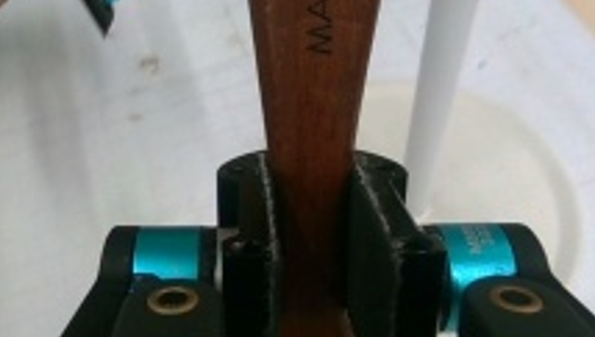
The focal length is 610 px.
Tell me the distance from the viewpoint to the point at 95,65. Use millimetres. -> 499 mm.
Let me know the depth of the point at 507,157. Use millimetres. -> 420 mm.
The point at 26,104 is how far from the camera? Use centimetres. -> 48 cm.
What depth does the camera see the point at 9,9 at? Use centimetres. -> 54 cm.
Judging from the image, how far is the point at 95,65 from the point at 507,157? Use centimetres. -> 33 cm.
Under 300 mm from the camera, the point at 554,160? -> No.
